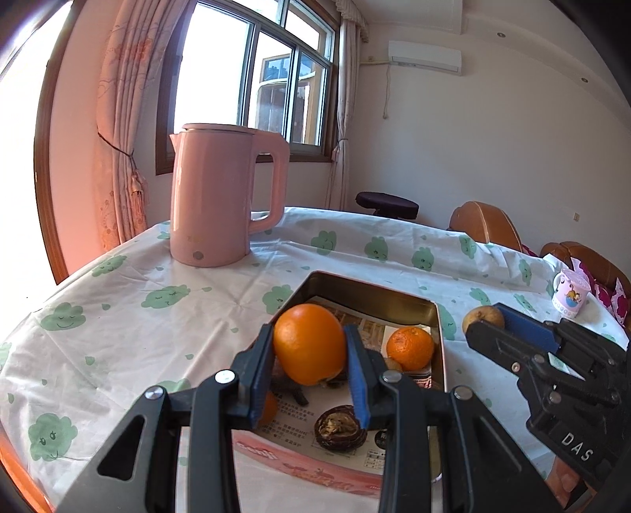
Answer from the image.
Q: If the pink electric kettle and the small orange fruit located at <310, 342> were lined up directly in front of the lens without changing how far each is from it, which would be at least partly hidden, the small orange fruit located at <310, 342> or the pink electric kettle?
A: the pink electric kettle
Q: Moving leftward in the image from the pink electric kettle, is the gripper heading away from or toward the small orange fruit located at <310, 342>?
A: away from
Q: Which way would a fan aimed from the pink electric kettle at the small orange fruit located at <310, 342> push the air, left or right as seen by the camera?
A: right
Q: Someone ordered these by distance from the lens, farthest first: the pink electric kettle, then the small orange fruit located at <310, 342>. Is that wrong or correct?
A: correct
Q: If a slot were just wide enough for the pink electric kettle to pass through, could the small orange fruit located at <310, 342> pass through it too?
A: yes
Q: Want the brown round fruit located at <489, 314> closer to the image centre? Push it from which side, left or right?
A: right
